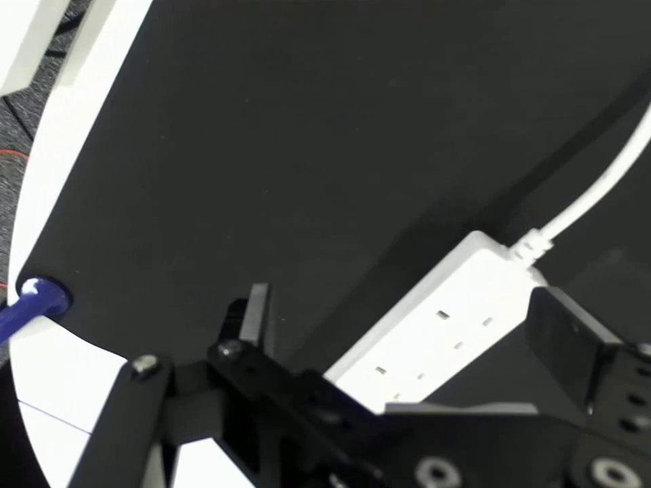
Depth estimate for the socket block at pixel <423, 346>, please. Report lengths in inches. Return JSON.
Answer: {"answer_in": 11}
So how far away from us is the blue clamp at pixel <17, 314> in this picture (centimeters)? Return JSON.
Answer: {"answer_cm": 29}
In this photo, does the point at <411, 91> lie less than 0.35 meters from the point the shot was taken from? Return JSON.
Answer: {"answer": true}
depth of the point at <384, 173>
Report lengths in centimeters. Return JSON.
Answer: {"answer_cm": 24}
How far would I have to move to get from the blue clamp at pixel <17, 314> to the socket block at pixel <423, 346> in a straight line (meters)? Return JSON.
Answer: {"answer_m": 0.25}
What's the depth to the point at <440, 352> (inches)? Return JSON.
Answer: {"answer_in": 11}
